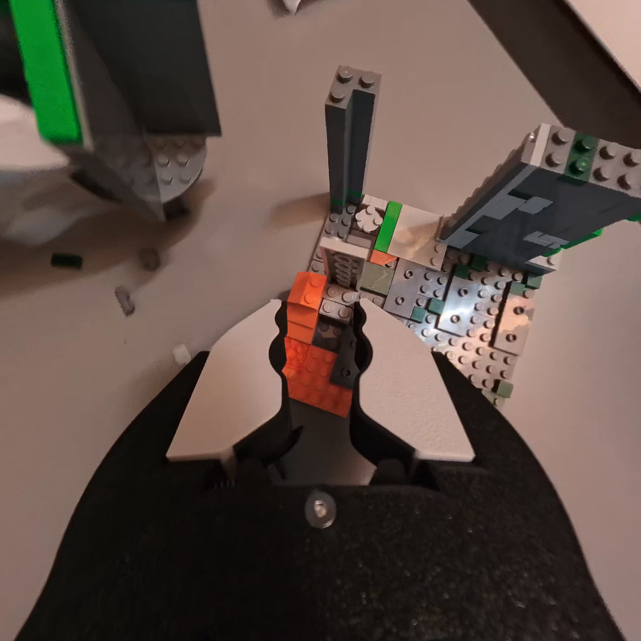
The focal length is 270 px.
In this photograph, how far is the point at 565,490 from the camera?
0.151m

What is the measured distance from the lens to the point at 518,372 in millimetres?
157

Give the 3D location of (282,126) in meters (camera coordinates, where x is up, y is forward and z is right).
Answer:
(0.125, 0.173, -0.025)

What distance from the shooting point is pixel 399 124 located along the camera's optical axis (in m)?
0.170

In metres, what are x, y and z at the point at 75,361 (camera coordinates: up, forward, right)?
(-0.025, 0.168, -0.152)

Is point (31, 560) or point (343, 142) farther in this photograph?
point (31, 560)

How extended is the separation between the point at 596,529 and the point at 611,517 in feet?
0.035

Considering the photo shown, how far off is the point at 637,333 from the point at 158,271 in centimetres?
28.9

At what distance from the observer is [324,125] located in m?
0.172

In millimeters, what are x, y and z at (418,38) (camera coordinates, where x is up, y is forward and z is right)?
(182, 174, 63)

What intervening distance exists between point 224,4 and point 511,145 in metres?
0.210

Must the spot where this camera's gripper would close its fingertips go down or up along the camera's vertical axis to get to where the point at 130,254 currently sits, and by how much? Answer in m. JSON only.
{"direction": "up", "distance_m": 0.033}

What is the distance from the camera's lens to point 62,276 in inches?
6.76

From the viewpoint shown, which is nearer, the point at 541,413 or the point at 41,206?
the point at 541,413

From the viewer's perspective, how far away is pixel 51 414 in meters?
0.166

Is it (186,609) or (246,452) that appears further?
(246,452)

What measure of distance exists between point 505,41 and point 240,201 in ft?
0.647

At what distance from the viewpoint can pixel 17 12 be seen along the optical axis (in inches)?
2.39

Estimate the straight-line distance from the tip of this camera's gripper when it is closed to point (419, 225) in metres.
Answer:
0.075

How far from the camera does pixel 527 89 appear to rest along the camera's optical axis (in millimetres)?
169

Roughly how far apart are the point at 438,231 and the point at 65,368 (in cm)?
24.1

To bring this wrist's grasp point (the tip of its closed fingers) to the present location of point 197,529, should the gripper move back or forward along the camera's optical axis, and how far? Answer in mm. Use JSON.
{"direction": "back", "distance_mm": 97}

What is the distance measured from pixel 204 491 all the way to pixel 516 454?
2.76 inches

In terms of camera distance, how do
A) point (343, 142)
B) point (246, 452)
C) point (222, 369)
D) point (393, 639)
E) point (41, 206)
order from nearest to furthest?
point (393, 639), point (246, 452), point (222, 369), point (343, 142), point (41, 206)

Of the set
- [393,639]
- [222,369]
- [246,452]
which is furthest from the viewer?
[222,369]

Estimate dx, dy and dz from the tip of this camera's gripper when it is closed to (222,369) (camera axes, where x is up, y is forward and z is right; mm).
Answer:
(-24, -58, -31)

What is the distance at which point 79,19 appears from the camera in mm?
74
